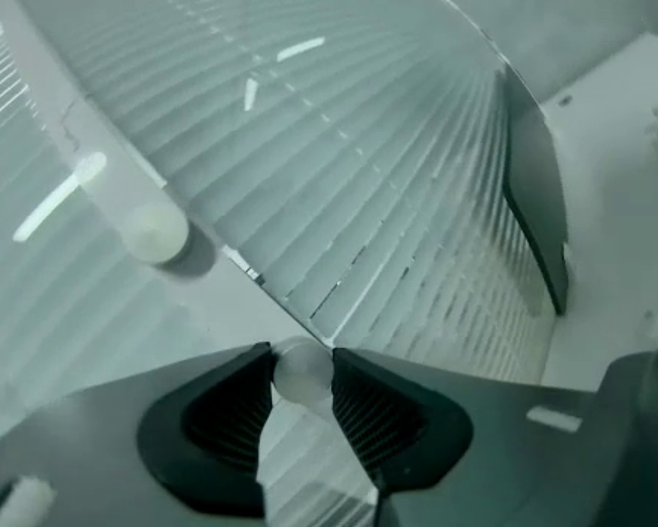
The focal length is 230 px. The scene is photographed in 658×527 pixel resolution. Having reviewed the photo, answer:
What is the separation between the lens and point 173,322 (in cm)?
10.6

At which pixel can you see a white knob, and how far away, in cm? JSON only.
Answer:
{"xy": [152, 233], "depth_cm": 8.0}

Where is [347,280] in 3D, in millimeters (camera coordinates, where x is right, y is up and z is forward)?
(12, -11, 157)

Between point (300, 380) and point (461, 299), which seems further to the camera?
point (461, 299)

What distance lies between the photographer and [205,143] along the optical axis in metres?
0.127

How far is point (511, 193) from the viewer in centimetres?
21.6

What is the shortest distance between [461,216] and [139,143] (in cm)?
29.0

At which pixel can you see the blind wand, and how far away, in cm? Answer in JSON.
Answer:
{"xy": [301, 375], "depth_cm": 10.6}

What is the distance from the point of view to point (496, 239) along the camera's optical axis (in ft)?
0.828

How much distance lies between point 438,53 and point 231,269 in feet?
1.702

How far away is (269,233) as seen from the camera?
0.138 metres

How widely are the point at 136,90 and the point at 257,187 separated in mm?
126

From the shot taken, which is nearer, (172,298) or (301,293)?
(172,298)

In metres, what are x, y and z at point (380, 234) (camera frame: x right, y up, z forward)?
(0.040, 0.022, 0.176)

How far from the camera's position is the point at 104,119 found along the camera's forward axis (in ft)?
0.307

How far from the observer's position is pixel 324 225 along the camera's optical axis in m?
0.156

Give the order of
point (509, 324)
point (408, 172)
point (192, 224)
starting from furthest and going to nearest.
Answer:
point (509, 324) > point (408, 172) > point (192, 224)

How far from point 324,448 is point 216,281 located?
12.6 cm

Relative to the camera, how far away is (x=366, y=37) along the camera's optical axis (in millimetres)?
230
